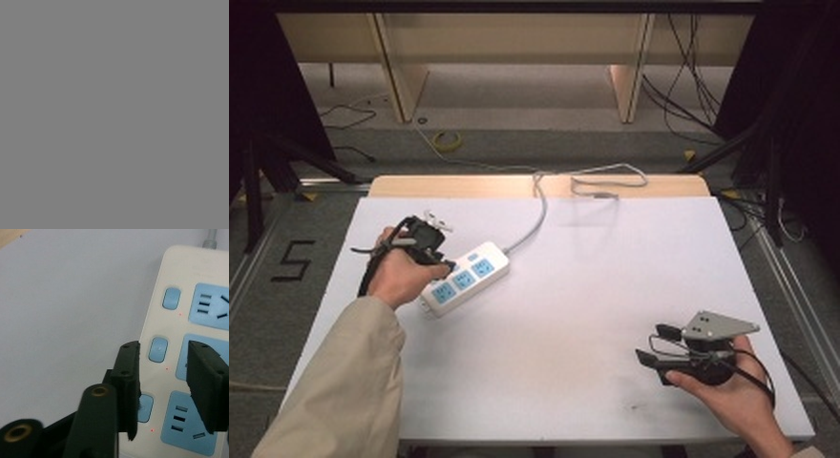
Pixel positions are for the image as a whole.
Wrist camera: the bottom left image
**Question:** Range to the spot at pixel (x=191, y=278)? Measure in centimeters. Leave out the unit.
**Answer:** 15.6

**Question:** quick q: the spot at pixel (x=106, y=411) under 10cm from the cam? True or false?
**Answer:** true

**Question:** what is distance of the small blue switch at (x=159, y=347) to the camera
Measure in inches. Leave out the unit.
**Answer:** 5.8

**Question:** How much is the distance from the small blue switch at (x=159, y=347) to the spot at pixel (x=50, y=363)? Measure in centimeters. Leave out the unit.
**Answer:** 10.9

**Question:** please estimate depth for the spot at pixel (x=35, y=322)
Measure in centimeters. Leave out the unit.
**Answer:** 22.2

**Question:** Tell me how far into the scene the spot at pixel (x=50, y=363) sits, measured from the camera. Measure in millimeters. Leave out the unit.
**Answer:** 204

